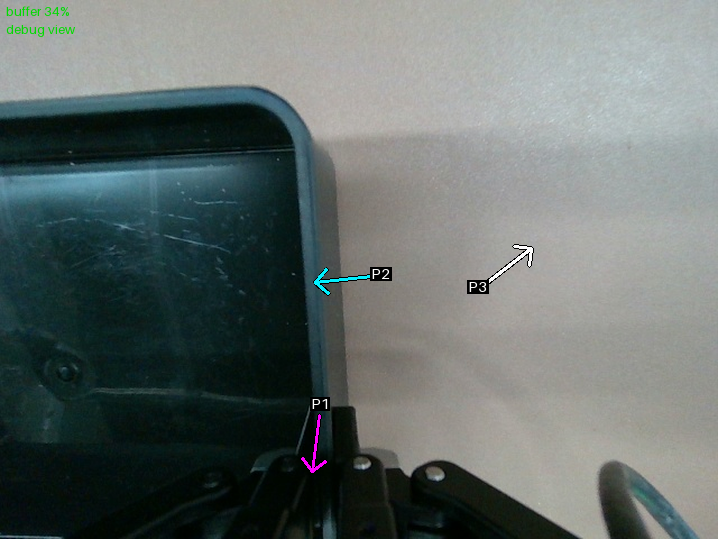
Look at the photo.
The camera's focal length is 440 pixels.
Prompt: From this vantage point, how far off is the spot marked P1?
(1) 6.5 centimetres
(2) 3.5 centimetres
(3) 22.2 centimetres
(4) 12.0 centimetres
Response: 4

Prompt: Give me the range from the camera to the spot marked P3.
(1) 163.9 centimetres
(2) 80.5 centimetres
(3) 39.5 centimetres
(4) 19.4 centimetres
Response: 4

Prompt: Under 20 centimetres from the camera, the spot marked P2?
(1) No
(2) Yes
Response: 2

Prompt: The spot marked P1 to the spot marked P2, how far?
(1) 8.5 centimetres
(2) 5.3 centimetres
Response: 2

